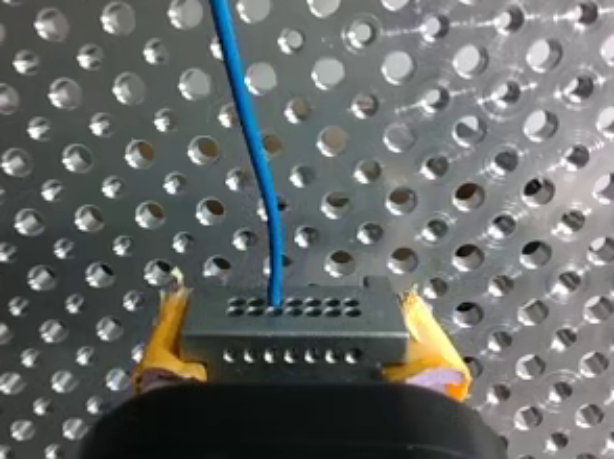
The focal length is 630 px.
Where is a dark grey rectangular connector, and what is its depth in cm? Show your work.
Position in the image: (326, 339)
Opposite edges: (182, 341), (407, 328)
Apparent size = √((407 − 182)² + (341 − 328)²) = 225 px
True size ≈ 4.1 cm
Depth = focal length × true size ÷ apparent size = 630 × 4.1 ÷ 225 = 11.5 cm
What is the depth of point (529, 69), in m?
0.179
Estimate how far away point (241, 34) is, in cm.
18.2
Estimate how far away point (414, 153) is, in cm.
18.9
